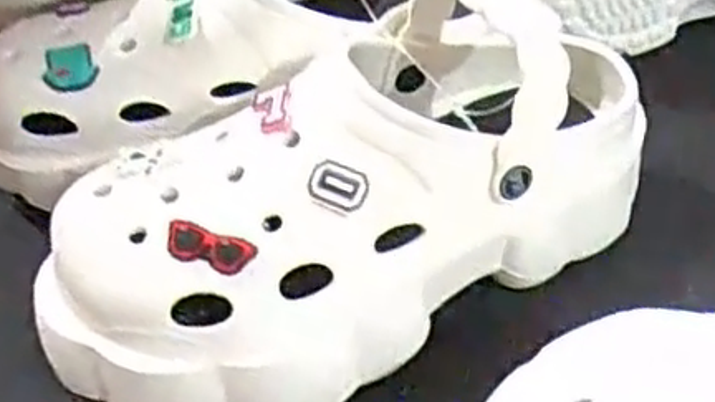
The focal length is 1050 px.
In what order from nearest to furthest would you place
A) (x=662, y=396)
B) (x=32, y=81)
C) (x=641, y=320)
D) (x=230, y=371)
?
(x=662, y=396) < (x=641, y=320) < (x=230, y=371) < (x=32, y=81)

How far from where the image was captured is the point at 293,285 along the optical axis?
1.321ft

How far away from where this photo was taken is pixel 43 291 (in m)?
0.419

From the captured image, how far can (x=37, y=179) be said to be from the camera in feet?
1.584

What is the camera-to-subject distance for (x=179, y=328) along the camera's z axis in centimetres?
39.6

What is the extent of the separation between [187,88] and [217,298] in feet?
0.389

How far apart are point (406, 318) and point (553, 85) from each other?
11.0 cm

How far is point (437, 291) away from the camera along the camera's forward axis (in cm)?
43.1

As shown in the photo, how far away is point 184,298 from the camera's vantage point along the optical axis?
395mm

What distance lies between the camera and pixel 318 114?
415 mm

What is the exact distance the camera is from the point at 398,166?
40.8cm

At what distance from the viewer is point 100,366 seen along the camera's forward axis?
40.0cm

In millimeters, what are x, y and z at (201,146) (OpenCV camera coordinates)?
(-62, -22, 422)

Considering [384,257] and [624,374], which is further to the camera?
[384,257]

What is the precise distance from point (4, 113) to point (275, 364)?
0.563ft

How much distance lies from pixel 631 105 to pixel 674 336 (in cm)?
13.6

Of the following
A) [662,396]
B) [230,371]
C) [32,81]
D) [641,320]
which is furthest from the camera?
[32,81]

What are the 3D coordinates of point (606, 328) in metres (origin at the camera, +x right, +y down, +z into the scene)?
(0.088, 0.045, 0.368)

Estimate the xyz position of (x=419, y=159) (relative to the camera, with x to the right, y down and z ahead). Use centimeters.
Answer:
(2.4, -1.6, 41.1)

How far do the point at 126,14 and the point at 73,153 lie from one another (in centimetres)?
7.0

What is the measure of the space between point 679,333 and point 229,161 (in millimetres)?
181

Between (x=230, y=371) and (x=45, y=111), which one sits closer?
(x=230, y=371)

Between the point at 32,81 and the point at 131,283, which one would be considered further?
the point at 32,81
